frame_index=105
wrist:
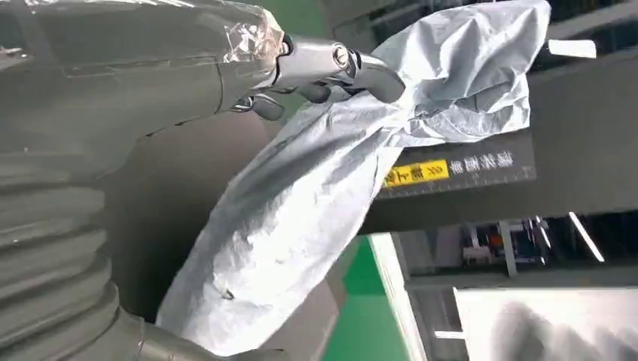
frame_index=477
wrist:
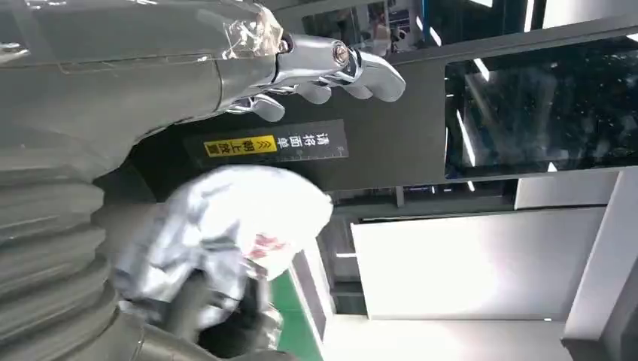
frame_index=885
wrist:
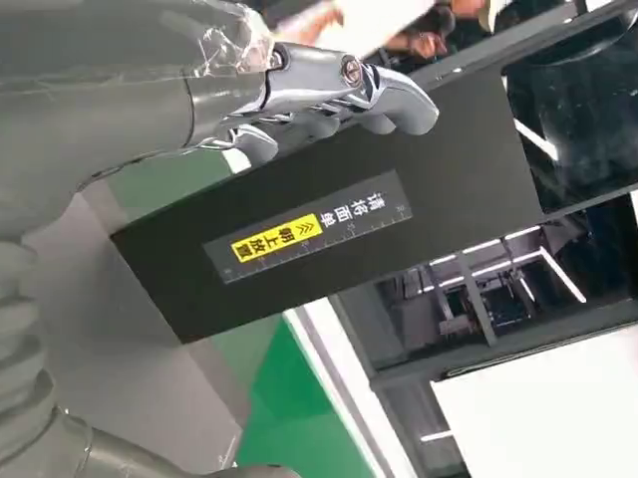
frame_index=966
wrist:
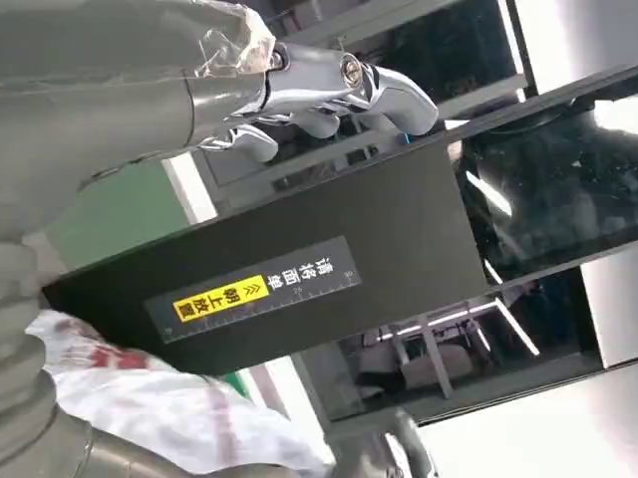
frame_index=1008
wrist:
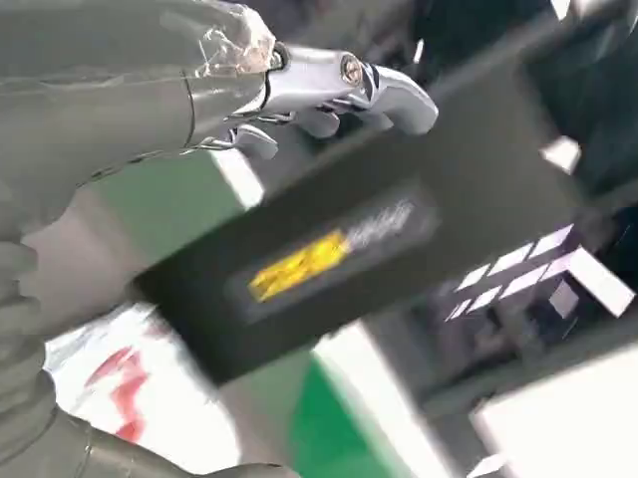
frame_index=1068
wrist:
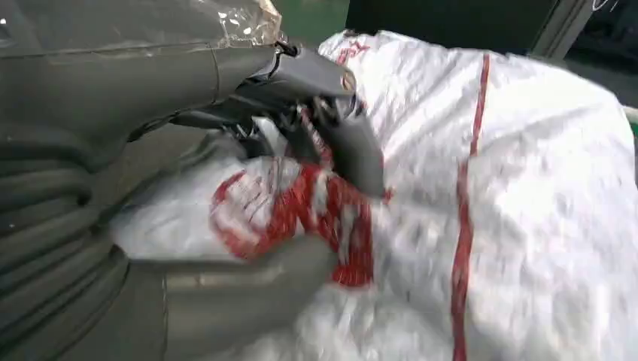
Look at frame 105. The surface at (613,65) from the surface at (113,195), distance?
approx. 41.8 centimetres

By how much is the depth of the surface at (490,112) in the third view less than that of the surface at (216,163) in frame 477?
6.7 centimetres

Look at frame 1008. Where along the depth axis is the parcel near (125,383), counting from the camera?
approx. 35.3 centimetres

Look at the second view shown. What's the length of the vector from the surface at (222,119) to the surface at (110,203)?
approx. 17.8 centimetres

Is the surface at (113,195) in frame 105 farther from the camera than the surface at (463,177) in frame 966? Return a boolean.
false

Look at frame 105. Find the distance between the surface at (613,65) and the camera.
approx. 27.5 centimetres

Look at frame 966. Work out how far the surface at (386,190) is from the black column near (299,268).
approx. 10.4 centimetres

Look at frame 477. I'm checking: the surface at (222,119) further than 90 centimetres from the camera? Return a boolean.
false

